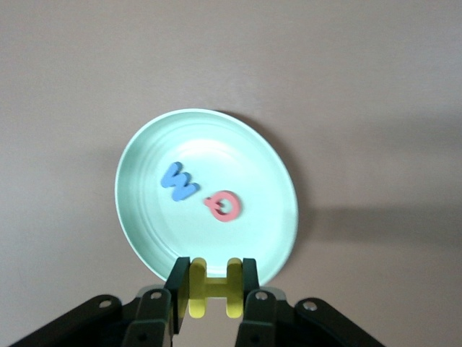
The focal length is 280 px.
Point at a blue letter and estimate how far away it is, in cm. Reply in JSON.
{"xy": [178, 183], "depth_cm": 30.2}
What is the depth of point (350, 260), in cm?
27.4
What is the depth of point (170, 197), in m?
0.315
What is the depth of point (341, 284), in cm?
28.3
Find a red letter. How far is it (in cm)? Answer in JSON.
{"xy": [223, 205], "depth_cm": 29.5}
